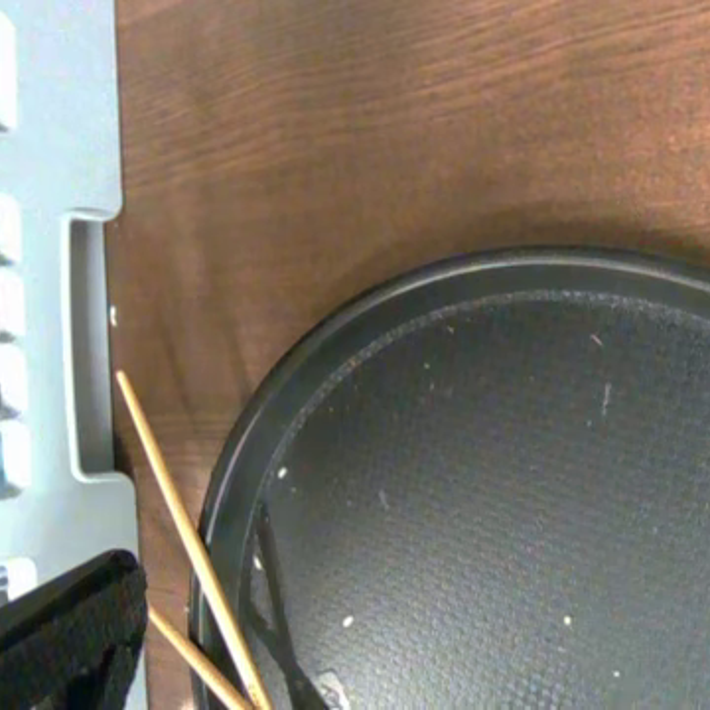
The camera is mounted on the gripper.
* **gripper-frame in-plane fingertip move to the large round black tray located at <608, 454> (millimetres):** right: 60, then down: 61
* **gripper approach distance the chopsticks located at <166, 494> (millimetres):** 205
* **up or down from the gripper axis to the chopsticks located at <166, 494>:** down
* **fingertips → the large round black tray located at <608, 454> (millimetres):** 155
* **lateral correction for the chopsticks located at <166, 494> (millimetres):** left: 149
